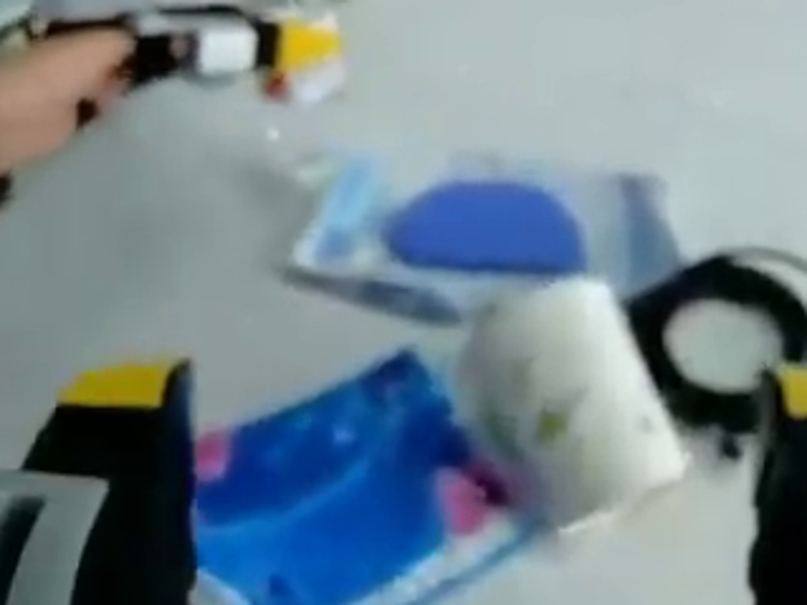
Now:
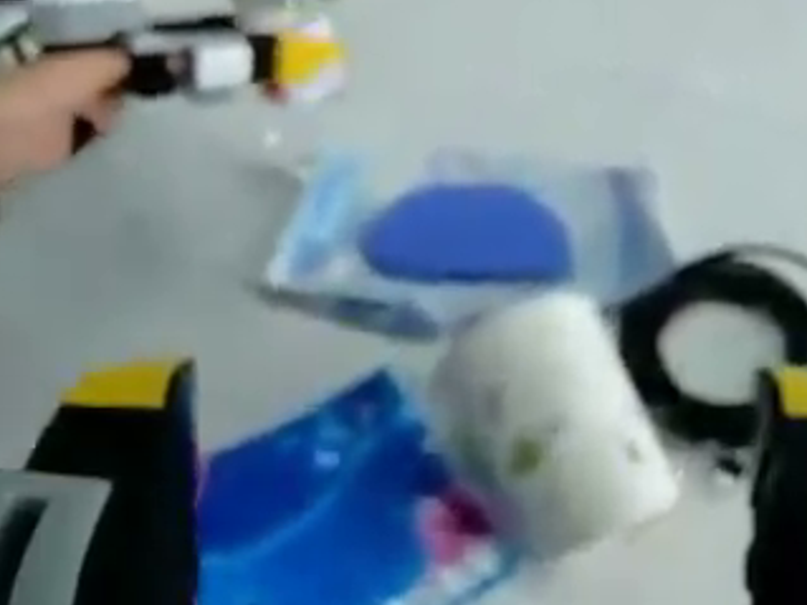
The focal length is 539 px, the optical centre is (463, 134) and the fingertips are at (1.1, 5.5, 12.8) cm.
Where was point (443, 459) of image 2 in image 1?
[465, 433]
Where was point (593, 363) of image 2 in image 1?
[610, 345]
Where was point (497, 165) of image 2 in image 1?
[516, 166]
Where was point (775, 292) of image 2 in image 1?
[773, 293]
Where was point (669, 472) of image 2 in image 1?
[678, 447]
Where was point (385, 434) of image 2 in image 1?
[409, 409]
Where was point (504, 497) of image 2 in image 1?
[525, 466]
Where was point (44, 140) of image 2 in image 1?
[48, 122]
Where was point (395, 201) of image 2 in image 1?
[419, 195]
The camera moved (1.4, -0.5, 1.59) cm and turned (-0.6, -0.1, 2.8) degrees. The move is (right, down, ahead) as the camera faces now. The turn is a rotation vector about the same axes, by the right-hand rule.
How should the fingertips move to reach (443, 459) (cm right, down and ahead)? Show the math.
Same point in image 1: (465, 433)
Lens distortion: too large to triangulate
Depth ≈ 16.9 cm
Right of the camera ≈ -0.7 cm
Down from the camera ≈ 11.8 cm
Offset = (right, down, depth) − fingertips = (-0.7, 11.8, 16.9) − (1.1, 5.5, 12.8) = (-1.8, 6.3, 4.1) cm
Is that point where the fingertips would close? no
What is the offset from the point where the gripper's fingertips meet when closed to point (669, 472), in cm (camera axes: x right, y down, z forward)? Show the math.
Same point in image 1: (678, 447)
Lens distortion: too large to triangulate
Depth ≈ 13.8 cm
Right of the camera ≈ 6.6 cm
Down from the camera ≈ 10.8 cm
Offset = (right, down, depth) − fingertips = (6.6, 10.8, 13.8) − (1.1, 5.5, 12.8) = (5.5, 5.3, 1.0) cm
Is that point where the fingertips would close? no
